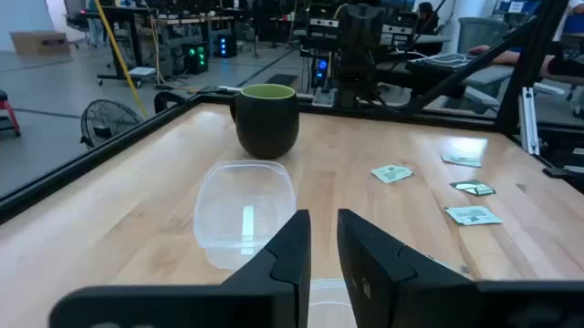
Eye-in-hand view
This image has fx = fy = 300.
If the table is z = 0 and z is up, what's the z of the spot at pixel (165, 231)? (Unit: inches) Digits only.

0.0

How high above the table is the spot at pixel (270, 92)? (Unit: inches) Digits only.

3.8

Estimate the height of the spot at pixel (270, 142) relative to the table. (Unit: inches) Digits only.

1.4

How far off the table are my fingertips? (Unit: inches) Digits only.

6.1

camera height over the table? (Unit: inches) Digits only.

8.8

